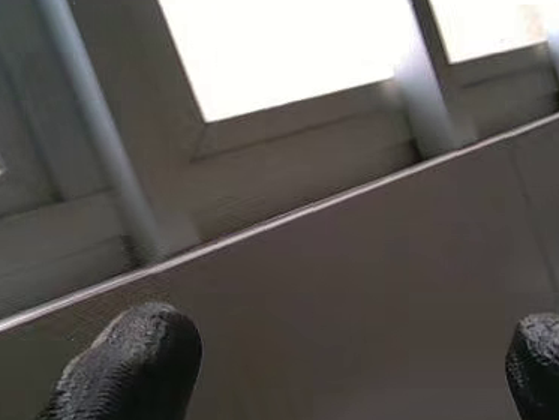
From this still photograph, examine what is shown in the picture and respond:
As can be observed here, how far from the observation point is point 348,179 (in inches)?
13.69

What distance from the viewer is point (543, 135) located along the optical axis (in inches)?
12.47

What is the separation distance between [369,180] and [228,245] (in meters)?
0.160

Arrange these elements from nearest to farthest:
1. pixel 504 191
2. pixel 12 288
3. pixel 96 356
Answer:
1. pixel 96 356
2. pixel 12 288
3. pixel 504 191

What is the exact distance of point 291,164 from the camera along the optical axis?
0.328 m

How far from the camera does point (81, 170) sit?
0.891 feet

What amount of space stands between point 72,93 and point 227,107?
81mm

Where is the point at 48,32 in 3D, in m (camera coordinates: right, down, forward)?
(-0.097, -0.074, 0.271)

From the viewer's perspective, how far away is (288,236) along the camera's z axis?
22.9cm

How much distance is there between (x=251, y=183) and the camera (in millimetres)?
312

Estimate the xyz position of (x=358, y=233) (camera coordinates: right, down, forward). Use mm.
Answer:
(32, 10, 246)

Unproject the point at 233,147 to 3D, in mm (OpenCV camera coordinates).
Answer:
(-23, -30, 310)

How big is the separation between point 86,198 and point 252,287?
95mm

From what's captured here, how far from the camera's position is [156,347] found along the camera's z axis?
8.7cm

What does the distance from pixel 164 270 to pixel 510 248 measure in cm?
17.7

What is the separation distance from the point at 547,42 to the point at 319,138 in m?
0.250

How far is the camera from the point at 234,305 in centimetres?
21.4

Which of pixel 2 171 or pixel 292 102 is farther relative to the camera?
pixel 292 102

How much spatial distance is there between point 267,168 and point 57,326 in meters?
0.158

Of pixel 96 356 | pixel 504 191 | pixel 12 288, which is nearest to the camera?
pixel 96 356

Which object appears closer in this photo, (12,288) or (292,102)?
(12,288)

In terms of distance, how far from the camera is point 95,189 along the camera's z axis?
0.273 meters

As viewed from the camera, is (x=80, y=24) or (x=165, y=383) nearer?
(x=165, y=383)
